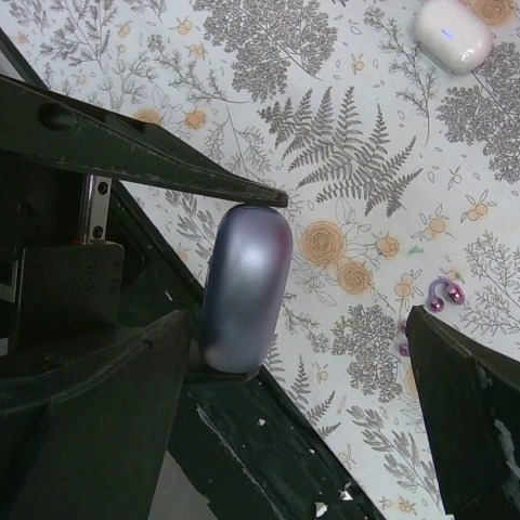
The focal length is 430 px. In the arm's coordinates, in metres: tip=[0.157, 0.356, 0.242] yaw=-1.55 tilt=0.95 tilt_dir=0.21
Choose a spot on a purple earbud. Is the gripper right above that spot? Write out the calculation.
Purple earbud: pixel (455, 293)
Spot straight below the gripper: (369, 299)
Offset right in the picture ≈ 0.069 m
Offset up in the picture ≈ 0.007 m
Picture right, in the arm's axes = (cos(yaw), sin(yaw)) = (cos(-1.55), sin(-1.55)) = (0.021, -1.000)
Picture up, in the arm's axes = (-sin(yaw), cos(yaw)) = (1.000, 0.021)
Move = offset right × picture right + offset up × picture up = 0.069 × (0.021, -1.000) + 0.007 × (1.000, 0.021) = (0.008, -0.069) m
New position = tip + move = (0.157, 0.356) + (0.008, -0.069) = (0.165, 0.287) m
Length of the move = √(0.008² + (-0.069)²) = 0.069 m
Lined up (within 0.02 m)? 0.069 ≥ 0.02, so no
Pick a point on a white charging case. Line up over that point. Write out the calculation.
White charging case: pixel (452, 35)
Spot straight below the gripper: (369, 299)
Offset right in the picture ≈ 0.069 m
Offset up in the picture ≈ 0.209 m
Picture right, in the arm's axes = (cos(yaw), sin(yaw)) = (cos(-1.55), sin(-1.55)) = (0.021, -1.000)
Picture up, in the arm's axes = (-sin(yaw), cos(yaw)) = (1.000, 0.021)
Move = offset right × picture right + offset up × picture up = 0.069 × (0.021, -1.000) + 0.209 × (1.000, 0.021) = (0.210, -0.065) m
New position = tip + move = (0.157, 0.356) + (0.210, -0.065) = (0.367, 0.291) m
Length of the move = √(0.210² + (-0.065)²) = 0.220 m
Lined up before the move (within 0.02 m)? 0.220 ≥ 0.02, so no
